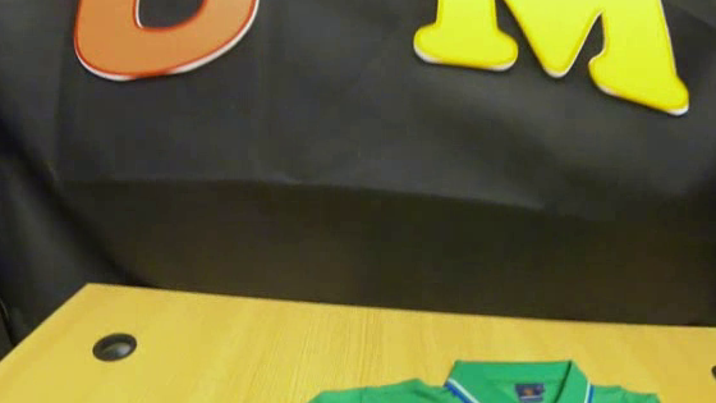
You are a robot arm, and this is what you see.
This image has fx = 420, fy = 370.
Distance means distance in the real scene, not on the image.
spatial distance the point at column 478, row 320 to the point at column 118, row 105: 21.0 in
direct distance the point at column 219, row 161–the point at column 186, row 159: 1.6 in
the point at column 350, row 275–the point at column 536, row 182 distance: 9.8 in
